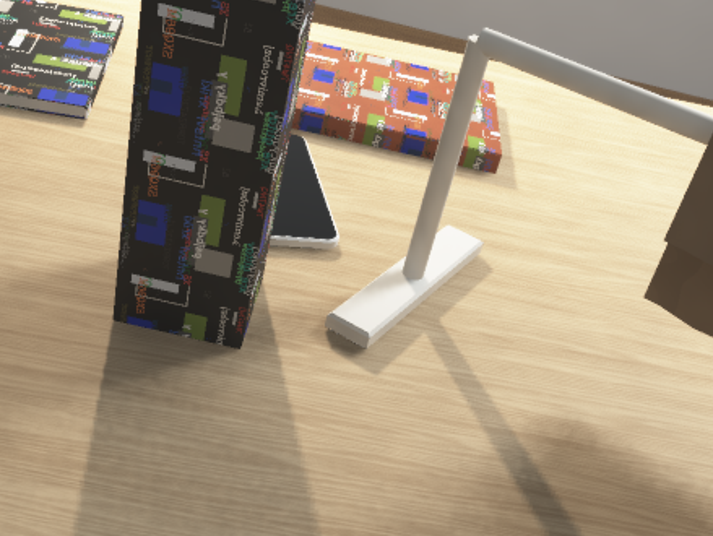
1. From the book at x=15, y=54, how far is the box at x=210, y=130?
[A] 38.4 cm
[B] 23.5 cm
A
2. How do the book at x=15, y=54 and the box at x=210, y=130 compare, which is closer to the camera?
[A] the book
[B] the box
B
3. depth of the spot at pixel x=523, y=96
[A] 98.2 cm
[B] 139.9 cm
A
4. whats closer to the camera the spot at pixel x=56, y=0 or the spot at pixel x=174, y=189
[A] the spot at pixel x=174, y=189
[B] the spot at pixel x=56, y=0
A
